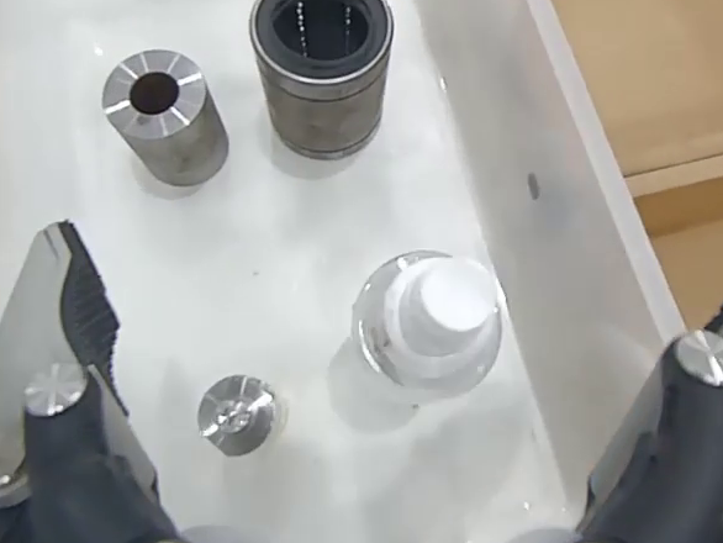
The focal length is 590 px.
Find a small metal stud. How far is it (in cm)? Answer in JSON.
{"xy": [237, 416], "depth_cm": 18.9}
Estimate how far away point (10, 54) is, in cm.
27.6
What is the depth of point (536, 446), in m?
0.24
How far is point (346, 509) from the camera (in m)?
0.23
